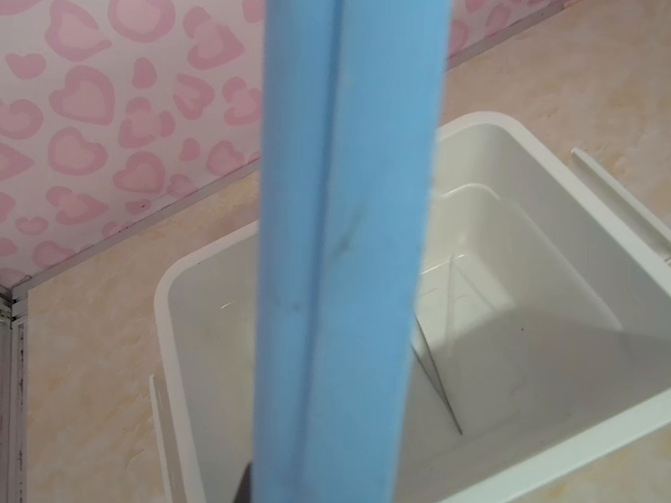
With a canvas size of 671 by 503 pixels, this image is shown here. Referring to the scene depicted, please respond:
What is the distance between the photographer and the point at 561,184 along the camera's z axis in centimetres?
33.4

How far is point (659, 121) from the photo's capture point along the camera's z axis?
547 millimetres

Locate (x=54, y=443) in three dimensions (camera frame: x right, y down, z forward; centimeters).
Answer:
(-33.1, 21.1, 48.2)

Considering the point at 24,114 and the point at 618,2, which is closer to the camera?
the point at 24,114

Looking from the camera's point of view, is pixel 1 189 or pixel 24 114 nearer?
pixel 24 114

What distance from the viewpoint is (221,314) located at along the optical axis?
402 millimetres

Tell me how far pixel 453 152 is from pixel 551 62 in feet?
1.11

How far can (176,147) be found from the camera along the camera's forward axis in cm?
59.1

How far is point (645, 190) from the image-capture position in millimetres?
508

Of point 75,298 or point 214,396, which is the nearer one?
point 214,396

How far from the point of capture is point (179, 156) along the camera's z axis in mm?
602

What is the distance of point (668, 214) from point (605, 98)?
165 millimetres

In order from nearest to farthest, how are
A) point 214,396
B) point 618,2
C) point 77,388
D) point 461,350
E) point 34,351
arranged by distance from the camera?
point 214,396, point 461,350, point 77,388, point 34,351, point 618,2

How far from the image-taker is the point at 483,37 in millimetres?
692

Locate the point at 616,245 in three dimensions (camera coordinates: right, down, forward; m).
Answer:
(0.180, -0.005, 0.308)

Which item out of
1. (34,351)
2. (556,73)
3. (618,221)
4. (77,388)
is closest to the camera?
(618,221)

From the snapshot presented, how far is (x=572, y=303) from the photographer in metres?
0.38

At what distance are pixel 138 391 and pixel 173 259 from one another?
0.548 ft

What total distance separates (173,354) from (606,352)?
1.078ft

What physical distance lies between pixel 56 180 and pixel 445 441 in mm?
552

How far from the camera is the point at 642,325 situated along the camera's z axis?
12.44 inches

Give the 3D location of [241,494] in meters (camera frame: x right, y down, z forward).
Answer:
(-0.016, 0.038, 0.072)

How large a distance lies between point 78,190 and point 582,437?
1.995 feet
